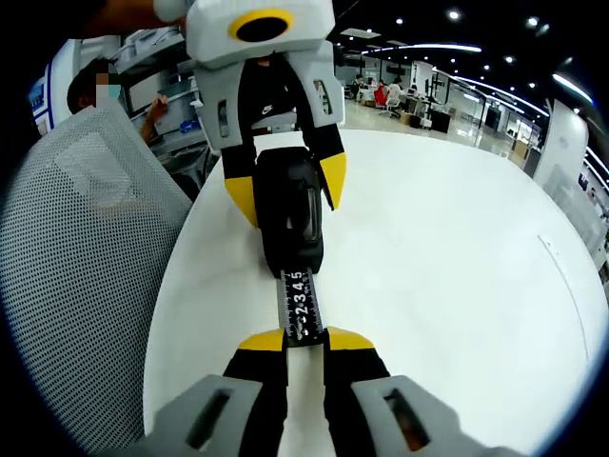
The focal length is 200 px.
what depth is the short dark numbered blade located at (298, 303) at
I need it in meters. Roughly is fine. 0.13 meters.
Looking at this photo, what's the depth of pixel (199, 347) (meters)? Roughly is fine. 0.12 meters.
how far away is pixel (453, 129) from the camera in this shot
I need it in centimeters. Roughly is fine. 339 centimeters.
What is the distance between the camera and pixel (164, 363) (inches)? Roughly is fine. 4 inches.
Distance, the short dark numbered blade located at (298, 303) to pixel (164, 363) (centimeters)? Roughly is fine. 12 centimeters.
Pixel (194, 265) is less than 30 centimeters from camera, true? Yes.
